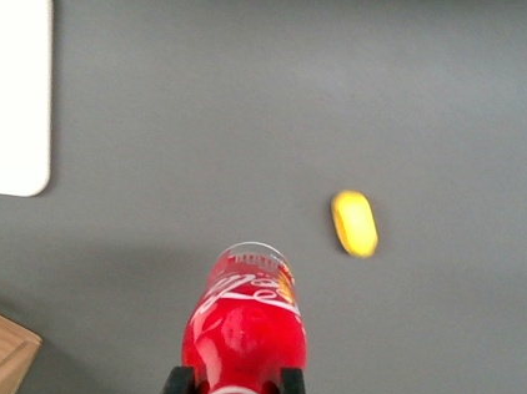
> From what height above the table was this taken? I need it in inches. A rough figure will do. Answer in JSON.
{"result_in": 24}
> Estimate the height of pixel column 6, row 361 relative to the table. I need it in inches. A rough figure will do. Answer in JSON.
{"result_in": 3}
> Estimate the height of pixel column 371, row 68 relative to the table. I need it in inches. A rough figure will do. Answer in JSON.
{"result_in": 0}
